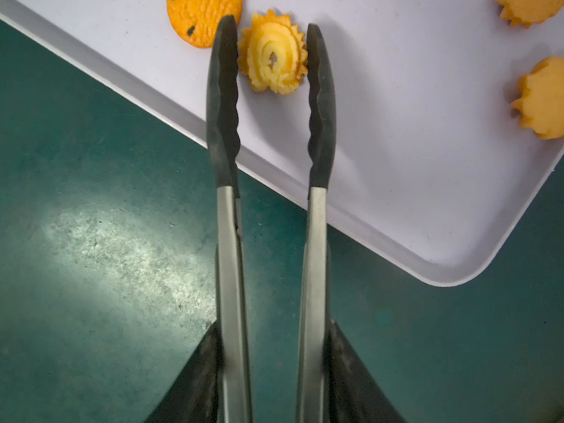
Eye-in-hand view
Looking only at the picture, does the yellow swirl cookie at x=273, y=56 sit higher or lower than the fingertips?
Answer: higher
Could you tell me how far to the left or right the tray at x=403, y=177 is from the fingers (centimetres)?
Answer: right by 8.6 cm
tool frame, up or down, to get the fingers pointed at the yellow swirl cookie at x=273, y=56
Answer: up
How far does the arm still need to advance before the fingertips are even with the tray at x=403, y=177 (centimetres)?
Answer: approximately 8.8 cm
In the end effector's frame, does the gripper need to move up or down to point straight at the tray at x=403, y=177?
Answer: up
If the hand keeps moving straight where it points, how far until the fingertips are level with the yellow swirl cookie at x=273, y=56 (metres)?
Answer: approximately 0.092 m
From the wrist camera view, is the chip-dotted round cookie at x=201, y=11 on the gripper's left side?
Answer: yes
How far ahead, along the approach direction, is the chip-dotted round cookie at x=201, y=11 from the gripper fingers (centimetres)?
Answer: approximately 9.9 cm
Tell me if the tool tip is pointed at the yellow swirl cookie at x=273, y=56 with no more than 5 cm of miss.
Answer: no
